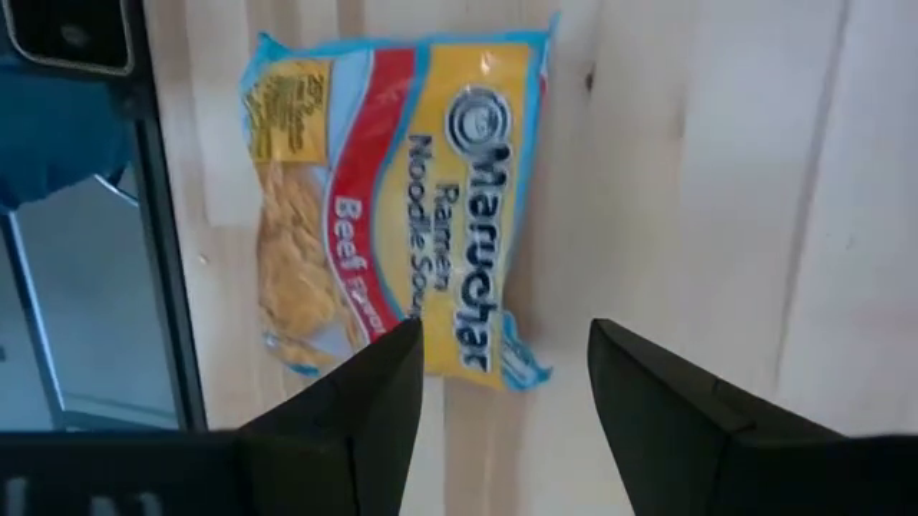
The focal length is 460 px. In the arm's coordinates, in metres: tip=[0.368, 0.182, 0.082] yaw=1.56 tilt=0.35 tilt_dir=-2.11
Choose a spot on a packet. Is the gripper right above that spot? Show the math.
Packet: at (390, 123)
Going straight down, the gripper lands at: (550, 270)
Error right in the picture: about -0.050 m
Error up in the picture: about 0.055 m
Picture right, in the arm's axes = (cos(yaw), sin(yaw)) = (cos(1.56), sin(1.56)) = (0.011, 1.000)
Picture up, in the arm's axes = (-sin(yaw), cos(yaw)) = (-1.000, 0.011)
Move = error right * picture right + error up * picture up = -0.050 * (0.011, 1.000) + 0.055 * (-1.000, 0.011) = (-0.056, -0.049) m
New position = tip + move = (0.368, 0.182) + (-0.056, -0.049) = (0.312, 0.133) m
Length of the move = sqrt((-0.056)^2 + (-0.049)^2) = 0.074 m
Lined up (within 0.02 m)? 0.074 >= 0.02, so no
